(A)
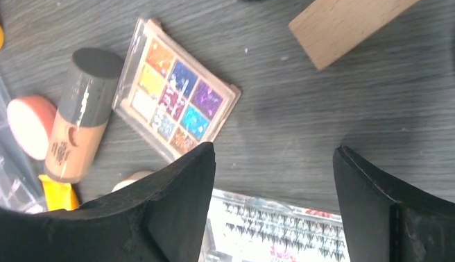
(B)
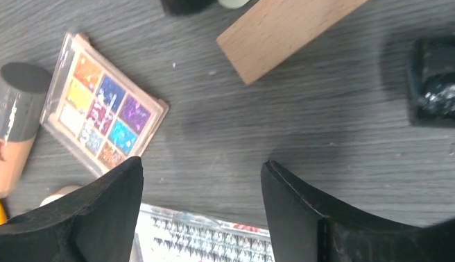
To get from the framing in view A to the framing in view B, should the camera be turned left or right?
right
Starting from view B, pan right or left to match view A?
left
